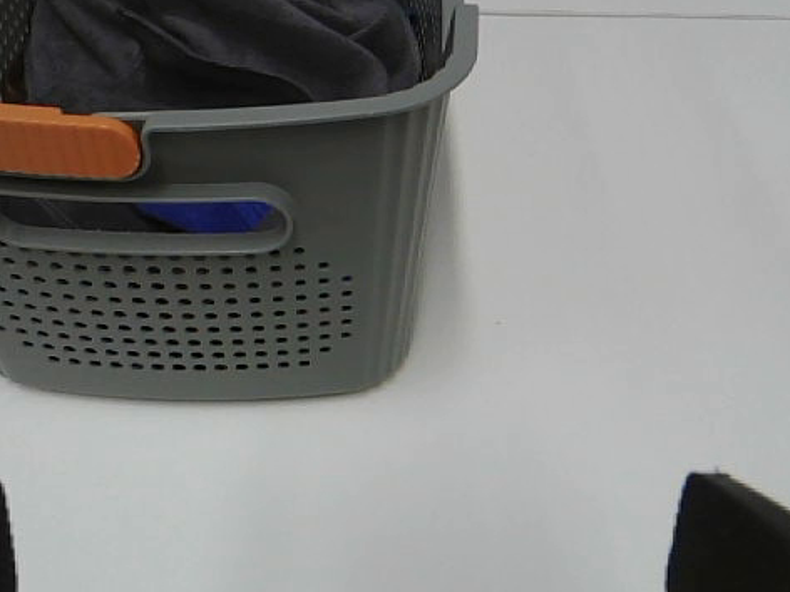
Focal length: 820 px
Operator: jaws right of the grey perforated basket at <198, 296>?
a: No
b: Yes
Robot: b
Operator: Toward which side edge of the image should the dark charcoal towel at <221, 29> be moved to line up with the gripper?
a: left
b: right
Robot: b
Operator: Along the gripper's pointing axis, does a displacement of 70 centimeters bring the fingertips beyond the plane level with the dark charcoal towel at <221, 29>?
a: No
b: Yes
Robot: b
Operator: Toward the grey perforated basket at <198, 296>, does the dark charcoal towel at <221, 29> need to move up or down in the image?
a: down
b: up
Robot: a
